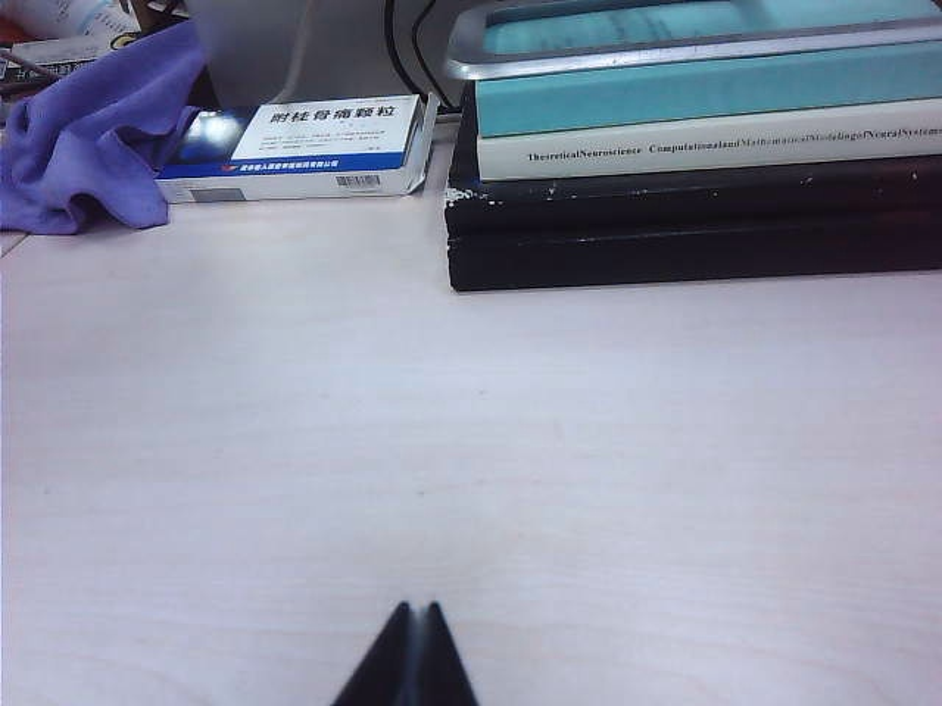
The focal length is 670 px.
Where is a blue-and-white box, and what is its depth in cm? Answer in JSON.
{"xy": [355, 146], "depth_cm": 48.3}
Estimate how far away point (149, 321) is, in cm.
37.8
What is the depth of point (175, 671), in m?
0.21
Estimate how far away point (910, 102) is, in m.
0.33
